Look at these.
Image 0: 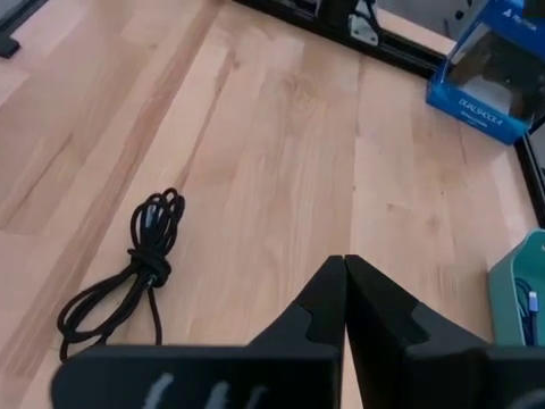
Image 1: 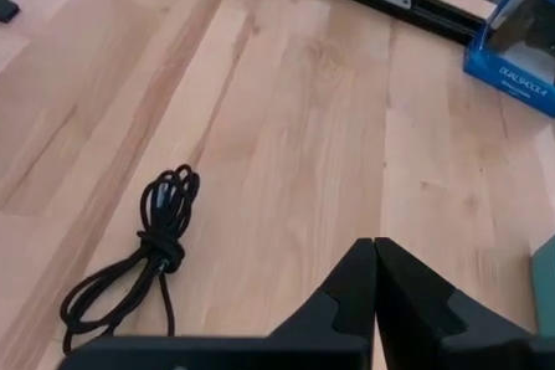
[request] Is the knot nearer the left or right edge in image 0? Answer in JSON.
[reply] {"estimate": "left"}
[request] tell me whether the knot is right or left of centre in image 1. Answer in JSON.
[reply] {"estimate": "left"}
